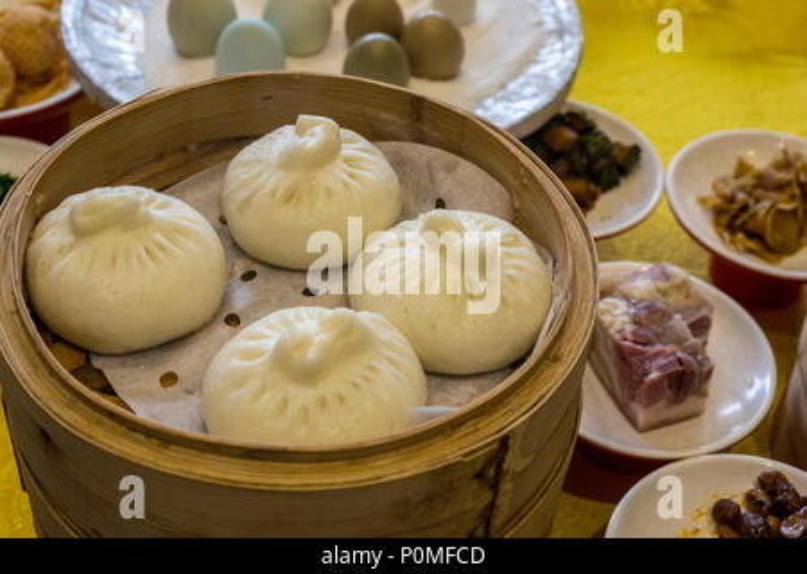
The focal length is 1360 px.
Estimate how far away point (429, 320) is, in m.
0.569
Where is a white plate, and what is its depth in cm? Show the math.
Location: (725, 393)
Endpoints: (598, 445), (768, 345)
Size in the image = sqrt((768 - 598)^2 + (445 - 345)^2) = 197 px
Real size: about 10.4 cm
Distance = focal length * real size / size in the image = 1360 * 10.4 / 197 = 71.8 cm
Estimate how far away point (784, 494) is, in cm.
63.1
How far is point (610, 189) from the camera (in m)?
0.837
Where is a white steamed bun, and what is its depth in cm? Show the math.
Location: (312, 379)
Endpoints: (203, 390), (422, 370)
Size in the image = sqrt((422 - 203)^2 + (390 - 370)^2) = 220 px
Real size: about 8.6 cm
Distance = focal length * real size / size in the image = 1360 * 8.6 / 220 = 53.2 cm
